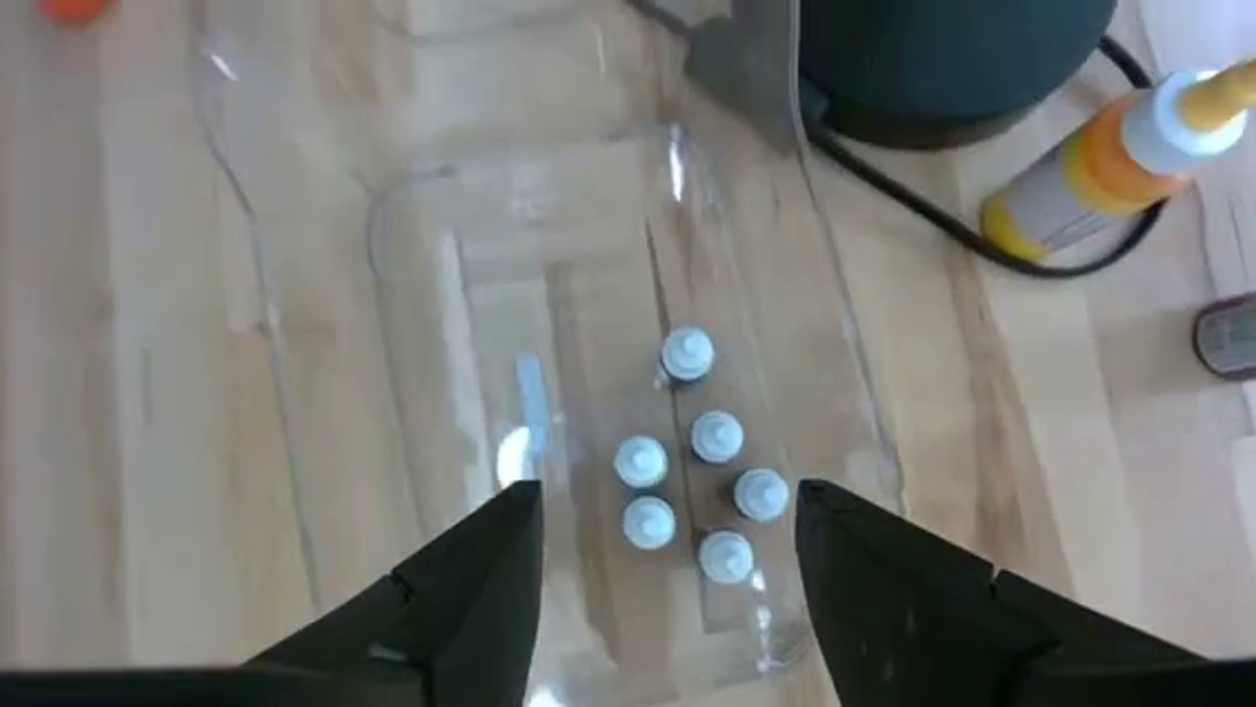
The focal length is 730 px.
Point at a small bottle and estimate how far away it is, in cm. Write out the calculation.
Location: (1121, 163)
Edges: (1116, 101), (1163, 197)
Size in pixels = √((1163 - 1116)² + (197 - 101)²) = 107 px
Actual size ≈ 3.3 cm
Depth = focal length × actual size / size in pixels = 730 × 3.3 / 107 = 22.5 cm
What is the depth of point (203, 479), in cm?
28.5
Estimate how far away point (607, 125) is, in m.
0.302
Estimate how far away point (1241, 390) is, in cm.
29.0
